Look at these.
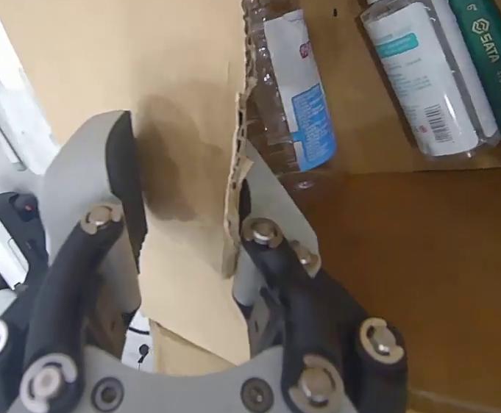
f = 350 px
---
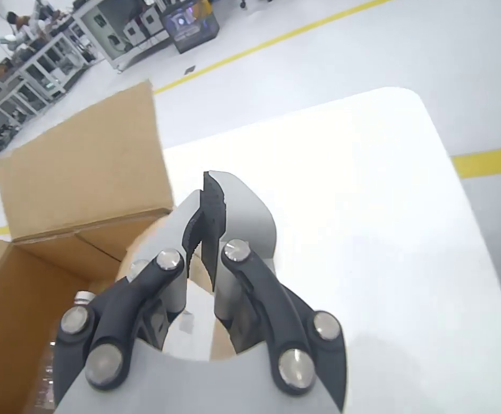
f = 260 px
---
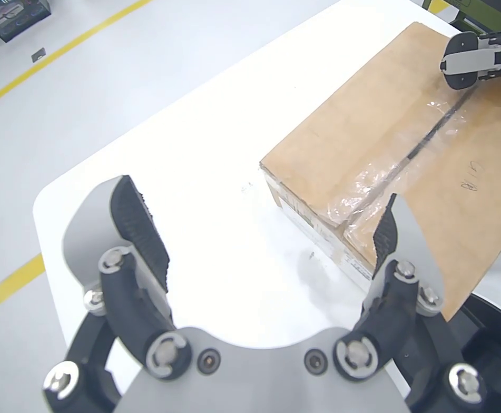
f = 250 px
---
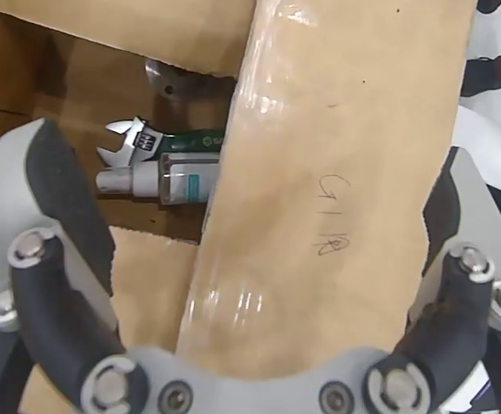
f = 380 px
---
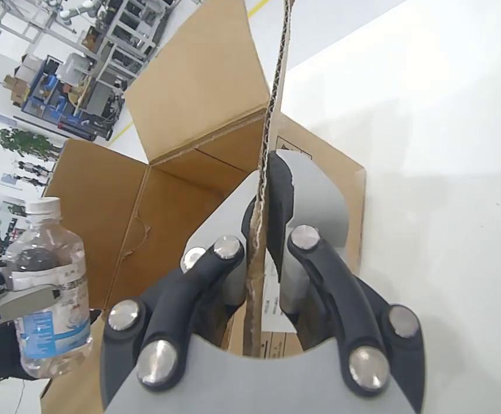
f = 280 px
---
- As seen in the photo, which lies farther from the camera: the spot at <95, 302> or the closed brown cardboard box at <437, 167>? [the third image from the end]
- The closed brown cardboard box at <437, 167>
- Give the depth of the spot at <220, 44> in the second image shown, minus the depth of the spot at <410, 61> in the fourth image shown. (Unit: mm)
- 2212 mm
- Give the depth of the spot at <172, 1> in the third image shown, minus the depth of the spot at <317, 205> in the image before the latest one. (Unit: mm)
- 1559 mm
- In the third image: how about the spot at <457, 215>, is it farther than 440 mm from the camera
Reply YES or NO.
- NO
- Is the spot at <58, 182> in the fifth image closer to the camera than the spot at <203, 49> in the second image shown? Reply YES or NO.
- YES
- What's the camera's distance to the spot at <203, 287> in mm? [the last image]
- About 80 mm
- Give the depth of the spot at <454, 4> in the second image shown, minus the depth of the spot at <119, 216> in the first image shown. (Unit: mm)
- 1353 mm
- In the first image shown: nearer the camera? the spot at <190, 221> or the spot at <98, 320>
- The spot at <98, 320>
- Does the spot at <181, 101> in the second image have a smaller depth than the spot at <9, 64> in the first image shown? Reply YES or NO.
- NO
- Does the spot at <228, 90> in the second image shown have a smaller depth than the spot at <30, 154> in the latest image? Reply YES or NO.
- YES
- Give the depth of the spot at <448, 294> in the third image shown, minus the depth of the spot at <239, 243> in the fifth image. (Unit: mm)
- 128 mm
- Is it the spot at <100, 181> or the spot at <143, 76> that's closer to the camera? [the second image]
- The spot at <100, 181>
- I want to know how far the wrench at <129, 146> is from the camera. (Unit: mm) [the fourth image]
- About 293 mm
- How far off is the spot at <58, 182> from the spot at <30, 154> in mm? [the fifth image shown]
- About 6772 mm
